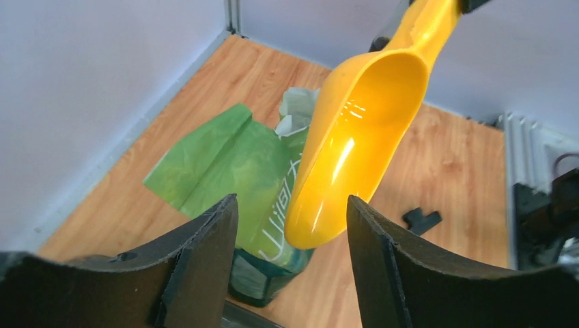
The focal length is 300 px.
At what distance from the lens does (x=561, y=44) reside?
1.885ft

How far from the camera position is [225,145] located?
0.280 meters

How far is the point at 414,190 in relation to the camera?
22.35 inches

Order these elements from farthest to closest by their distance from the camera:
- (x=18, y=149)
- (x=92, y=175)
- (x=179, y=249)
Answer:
(x=92, y=175) > (x=18, y=149) > (x=179, y=249)

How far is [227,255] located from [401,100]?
12.7 centimetres

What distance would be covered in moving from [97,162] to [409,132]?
622mm

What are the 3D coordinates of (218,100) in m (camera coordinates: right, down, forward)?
(-0.163, -0.142, 0.627)

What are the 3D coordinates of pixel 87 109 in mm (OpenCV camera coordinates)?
(-331, -91, 465)

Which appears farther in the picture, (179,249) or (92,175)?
(92,175)

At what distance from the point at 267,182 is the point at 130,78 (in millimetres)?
397

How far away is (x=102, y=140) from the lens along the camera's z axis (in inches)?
20.54

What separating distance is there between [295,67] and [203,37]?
23.5cm

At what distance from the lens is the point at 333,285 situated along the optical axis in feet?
1.495

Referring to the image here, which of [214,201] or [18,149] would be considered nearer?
[214,201]

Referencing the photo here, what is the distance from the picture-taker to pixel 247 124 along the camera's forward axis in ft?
0.994

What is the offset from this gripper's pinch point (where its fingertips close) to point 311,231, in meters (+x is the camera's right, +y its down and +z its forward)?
(0.010, 0.017, 0.010)

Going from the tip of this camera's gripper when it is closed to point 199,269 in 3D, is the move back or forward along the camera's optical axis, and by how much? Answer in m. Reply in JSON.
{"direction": "back", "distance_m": 0.062}

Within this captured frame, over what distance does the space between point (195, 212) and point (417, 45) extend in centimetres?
20.3

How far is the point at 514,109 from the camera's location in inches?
27.99

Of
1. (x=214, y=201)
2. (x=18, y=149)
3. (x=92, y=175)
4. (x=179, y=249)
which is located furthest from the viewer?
(x=92, y=175)

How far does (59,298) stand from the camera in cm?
4.0

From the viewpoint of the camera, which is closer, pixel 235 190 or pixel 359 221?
pixel 359 221

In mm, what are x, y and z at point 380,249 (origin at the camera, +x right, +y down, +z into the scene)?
(27, 26, 91)

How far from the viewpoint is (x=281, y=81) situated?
2.234 ft

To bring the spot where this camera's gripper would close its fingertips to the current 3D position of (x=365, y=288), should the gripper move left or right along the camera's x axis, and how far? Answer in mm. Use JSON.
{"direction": "right", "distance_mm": 28}

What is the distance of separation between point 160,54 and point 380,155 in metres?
0.558

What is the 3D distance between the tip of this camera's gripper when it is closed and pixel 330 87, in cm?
6.2
